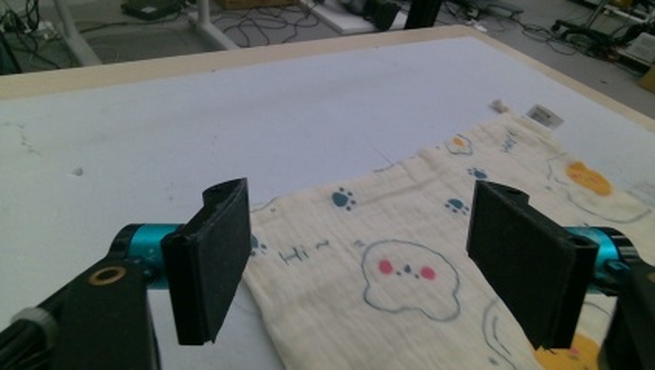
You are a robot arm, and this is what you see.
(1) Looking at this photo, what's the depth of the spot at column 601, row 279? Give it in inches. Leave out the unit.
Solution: 2.8
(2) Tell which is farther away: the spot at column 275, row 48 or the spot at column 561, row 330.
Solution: spot at column 275, row 48
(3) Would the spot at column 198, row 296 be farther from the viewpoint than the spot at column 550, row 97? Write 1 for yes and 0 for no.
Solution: 0
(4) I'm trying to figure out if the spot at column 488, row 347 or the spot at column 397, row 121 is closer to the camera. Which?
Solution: spot at column 488, row 347
